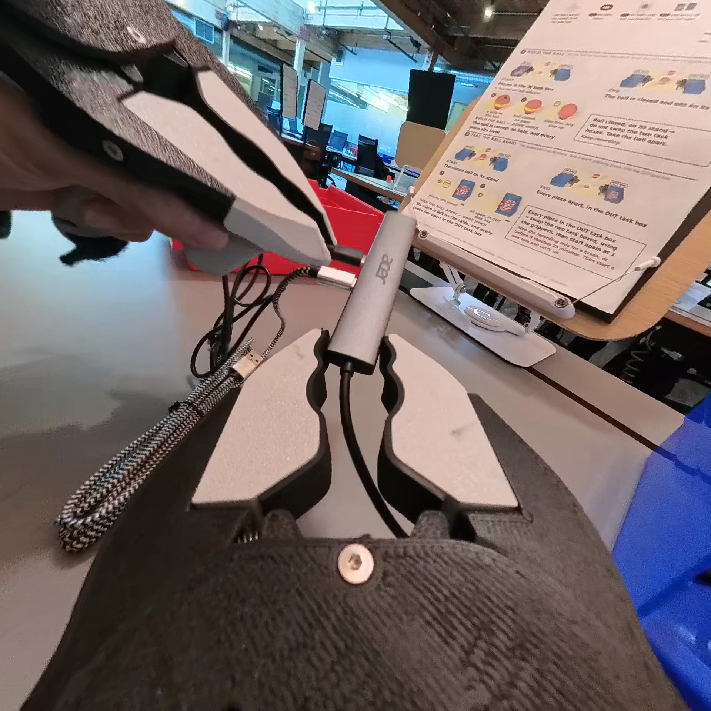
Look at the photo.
[request] The surface at x=245, y=539 vs the surface at x=661, y=424: is the first one farther from the camera? Format: JSON
[reply] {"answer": false}
[request] How far does the surface at x=366, y=193 lie from the point of view of this shot (centimeters)? Format: JSON
[reply] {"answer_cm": 217.4}
[request] Looking at this photo, what's the depth of the surface at x=464, y=326 (centimeters)? Format: JSON
[reply] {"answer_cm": 45.7}
[request] What's the camera depth reading for the surface at x=135, y=119 (centimeters)? Format: JSON
[reply] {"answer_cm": 9.7}
[request] Checking: how far is the surface at x=57, y=359 from my camera right now (centimeters)? Format: JSON
[reply] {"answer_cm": 20.5}
[request] Depth of the surface at x=646, y=274 from the viewer (centimeters)? Format: JSON
[reply] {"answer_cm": 30.3}
